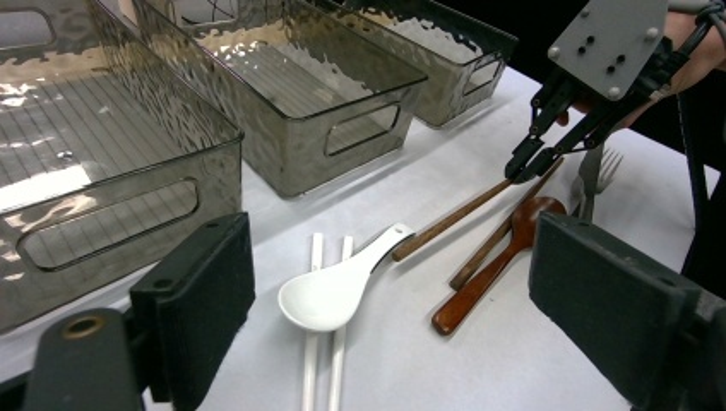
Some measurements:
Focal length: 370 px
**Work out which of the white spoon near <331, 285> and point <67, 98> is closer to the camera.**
white spoon near <331, 285>

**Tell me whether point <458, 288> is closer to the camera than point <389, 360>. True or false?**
False

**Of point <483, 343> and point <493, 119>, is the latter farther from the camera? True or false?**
True

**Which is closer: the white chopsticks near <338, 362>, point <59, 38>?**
white chopsticks near <338, 362>

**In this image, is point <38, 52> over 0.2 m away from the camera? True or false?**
True

